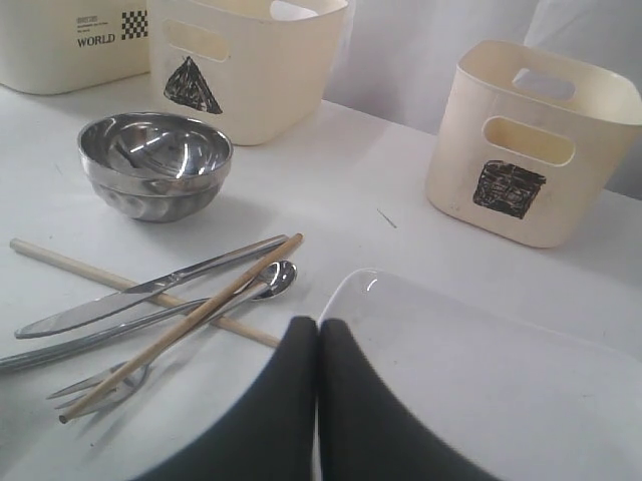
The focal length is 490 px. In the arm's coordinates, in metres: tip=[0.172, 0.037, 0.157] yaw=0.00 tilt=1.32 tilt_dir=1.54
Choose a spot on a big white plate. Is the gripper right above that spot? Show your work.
Big white plate: pixel (482, 372)
Going straight down, the gripper lands: below the image
Gap right in the image: about 0.142 m
Gap up in the image: about 0.145 m
Image right, in the arm's axes = (cos(yaw), sin(yaw)) = (cos(0.00), sin(0.00)) = (1.000, 0.000)
Image up, in the arm's axes = (-sin(yaw), cos(yaw)) = (0.000, 1.000)
Move = gap right * image right + gap up * image up = 0.142 * (1.000, 0.000) + 0.145 * (0.000, 1.000) = (0.142, 0.145) m
Target = tip + move = (0.172, 0.037) + (0.142, 0.145) = (0.314, 0.182) m
Distance to move = sqrt(0.142^2 + 0.145^2) = 0.203 m
Lined up (within 0.02 m)? 0.203 >= 0.02, so no
